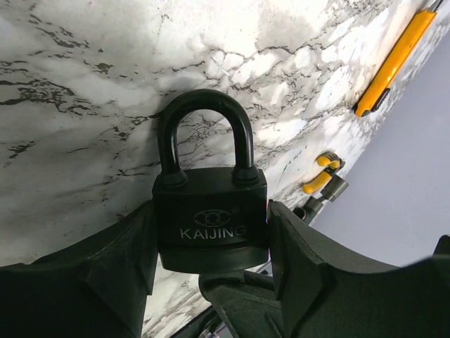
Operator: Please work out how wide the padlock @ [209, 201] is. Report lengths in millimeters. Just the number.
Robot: 51
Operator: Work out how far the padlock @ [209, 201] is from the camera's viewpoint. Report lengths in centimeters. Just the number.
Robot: 12.0
